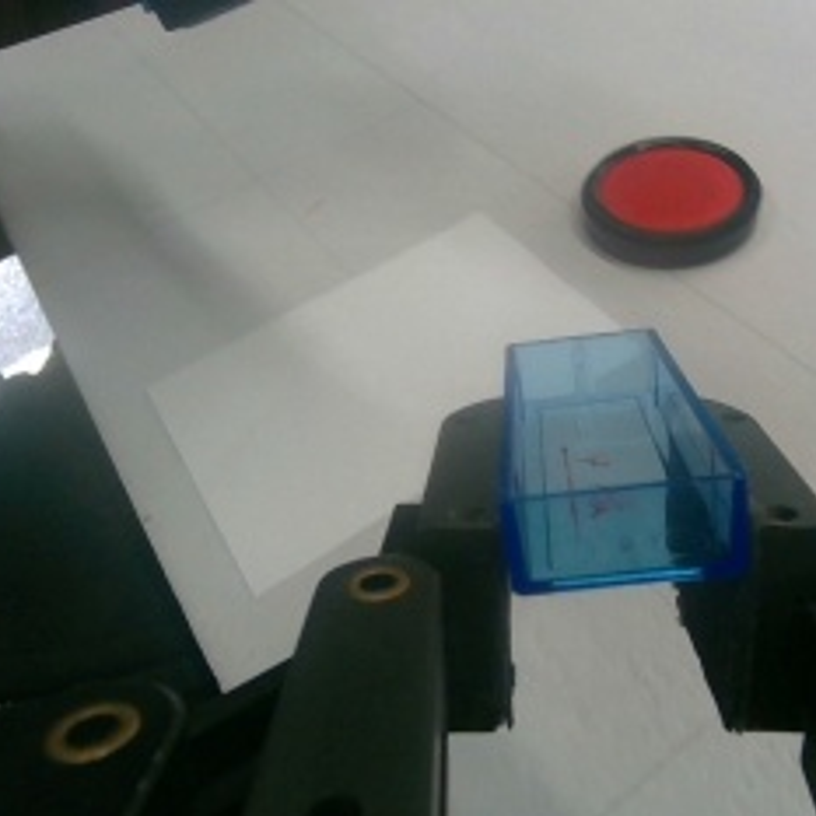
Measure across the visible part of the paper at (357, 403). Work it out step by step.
Real size ≈ 14.7 cm
Edges: (201, 493), (566, 284)
Size in the image = sqrt((566 - 201)^2 + (493 - 284)^2) = 421 px
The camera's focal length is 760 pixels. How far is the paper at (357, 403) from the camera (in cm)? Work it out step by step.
Depth = focal length * real size / size in the image = 760 * 14.7 / 421 = 26.5 cm
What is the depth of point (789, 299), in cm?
26.9
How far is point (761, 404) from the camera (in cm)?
24.2
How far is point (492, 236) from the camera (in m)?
0.309
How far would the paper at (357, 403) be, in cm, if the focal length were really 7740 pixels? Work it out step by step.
Depth = focal length * real size / size in the image = 7740 * 14.7 / 421 = 270.3 cm
